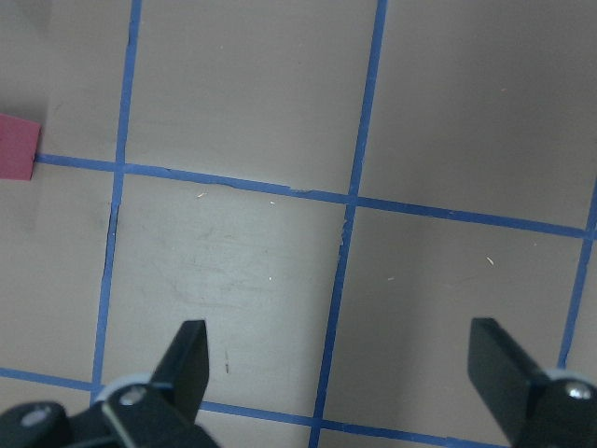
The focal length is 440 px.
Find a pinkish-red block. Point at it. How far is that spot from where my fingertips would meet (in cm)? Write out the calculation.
Where the fingertips would meet: at (337, 328), depth: about 15.9 cm
Pinkish-red block: at (20, 134), depth: about 41.8 cm
Ahead = object depth - fingertip depth = 41.8 - 15.9 = 25.9 cm
Right of the fingertips: about -28.7 cm
Down from the fingertips: about -12.3 cm
Total distance = sqrt(ahead^2 + right^2 + down^2) = sqrt(25.9^2 + (-28.7)^2 + (-12.3)^2) = 40.6 cm
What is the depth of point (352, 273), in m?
0.446
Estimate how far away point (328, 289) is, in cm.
44.9
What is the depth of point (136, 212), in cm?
44.8
